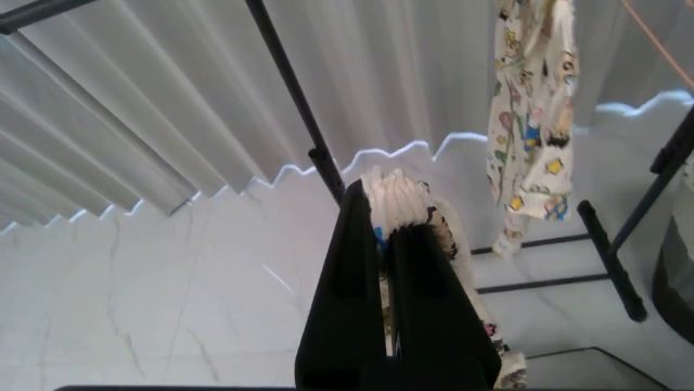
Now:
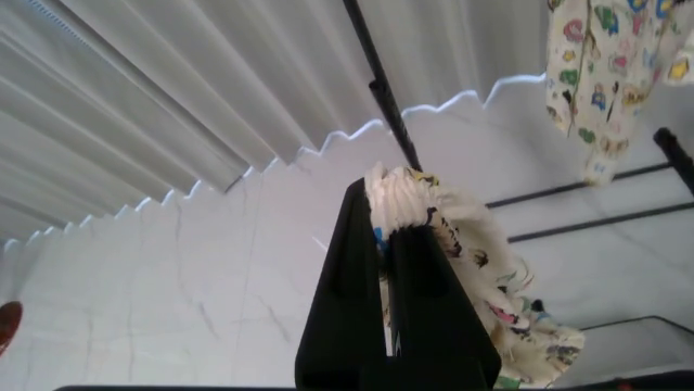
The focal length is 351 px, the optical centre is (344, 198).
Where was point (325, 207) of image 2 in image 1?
[271, 243]
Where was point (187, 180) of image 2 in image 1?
[129, 198]
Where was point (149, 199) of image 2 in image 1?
[85, 211]
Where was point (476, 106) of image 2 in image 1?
[426, 157]
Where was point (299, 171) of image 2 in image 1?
[249, 200]
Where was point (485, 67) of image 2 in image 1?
[436, 125]
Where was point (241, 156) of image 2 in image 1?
[189, 181]
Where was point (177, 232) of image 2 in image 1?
[112, 253]
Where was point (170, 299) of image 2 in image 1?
[95, 326]
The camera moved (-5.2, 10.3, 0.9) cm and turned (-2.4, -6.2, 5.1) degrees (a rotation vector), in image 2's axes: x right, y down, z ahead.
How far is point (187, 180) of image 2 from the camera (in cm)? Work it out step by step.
Same point in image 1: (129, 198)
Lens distortion: small
Corrected for the turn = (129, 198) rotated by (2.4, 6.2, -5.1) degrees = (178, 200)
Shift in y = 200 − 180 = 20 px
Pixels from centre = 200 − 198 = 2 px
Depth = (focal length × move down − pixels from centre × move ahead) ÷ shift = (351 × 10.3 − 2 × 0.9) ÷ 20 = (3615.3 − 1.8) ÷ 20 = 3613.5 ÷ 20 = 180.7 cm
